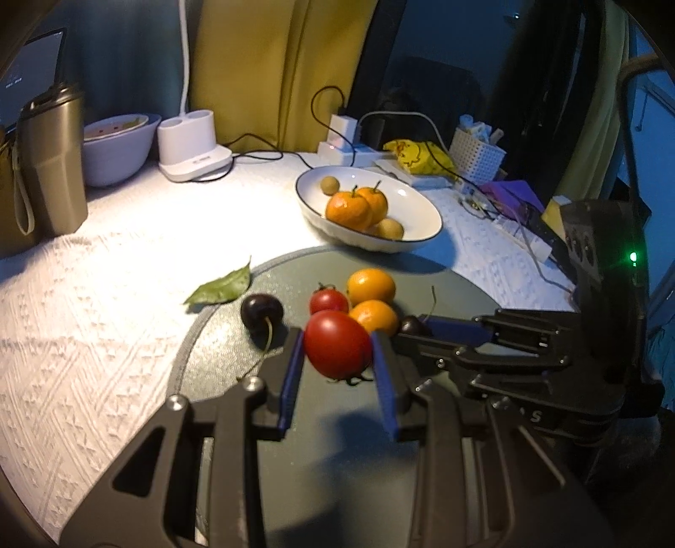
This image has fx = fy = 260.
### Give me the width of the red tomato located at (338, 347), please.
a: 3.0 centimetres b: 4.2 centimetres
a

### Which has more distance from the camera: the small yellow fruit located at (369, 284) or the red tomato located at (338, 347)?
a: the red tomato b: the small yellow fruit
b

